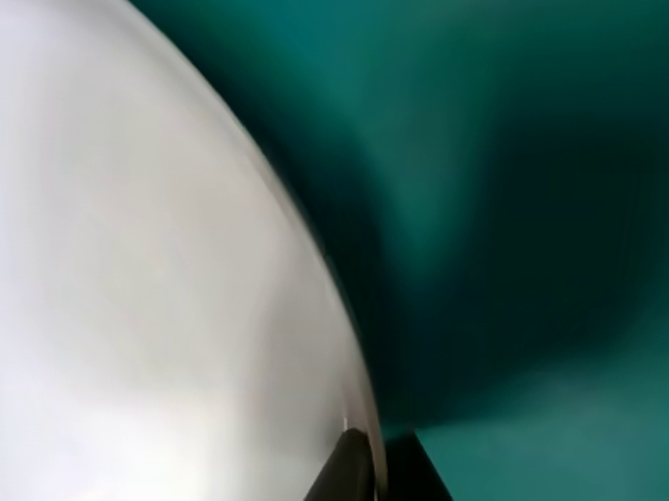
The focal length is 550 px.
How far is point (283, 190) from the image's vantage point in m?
0.098

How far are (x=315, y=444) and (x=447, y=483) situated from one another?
2.9 centimetres

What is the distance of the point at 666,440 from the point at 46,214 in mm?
126

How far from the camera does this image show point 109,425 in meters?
0.124

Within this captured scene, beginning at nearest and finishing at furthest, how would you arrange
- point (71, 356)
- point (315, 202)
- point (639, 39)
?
point (639, 39), point (315, 202), point (71, 356)

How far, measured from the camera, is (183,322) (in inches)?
4.37

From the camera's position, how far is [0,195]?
0.115m

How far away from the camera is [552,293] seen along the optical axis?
0.092m

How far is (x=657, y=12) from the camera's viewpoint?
0.076 metres

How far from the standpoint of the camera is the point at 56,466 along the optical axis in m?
0.131

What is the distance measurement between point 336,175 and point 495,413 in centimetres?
5.4

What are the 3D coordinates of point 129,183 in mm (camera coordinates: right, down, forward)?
(-38, -13, 107)

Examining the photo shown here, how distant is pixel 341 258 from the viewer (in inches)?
3.95

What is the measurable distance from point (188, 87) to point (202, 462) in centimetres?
7.7

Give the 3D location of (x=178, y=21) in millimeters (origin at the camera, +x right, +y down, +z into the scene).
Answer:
(-26, -39, 96)

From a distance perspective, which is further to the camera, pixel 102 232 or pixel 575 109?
pixel 102 232

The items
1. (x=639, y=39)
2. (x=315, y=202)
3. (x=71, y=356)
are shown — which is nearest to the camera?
(x=639, y=39)

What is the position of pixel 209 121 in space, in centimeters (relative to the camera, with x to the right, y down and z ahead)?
(-2.1, -2.2, 9.8)

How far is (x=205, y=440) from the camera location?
117 mm

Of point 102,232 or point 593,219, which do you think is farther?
point 102,232

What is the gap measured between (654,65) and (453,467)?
8.1 centimetres

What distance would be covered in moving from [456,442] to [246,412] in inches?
1.68

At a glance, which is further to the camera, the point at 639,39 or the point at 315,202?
the point at 315,202
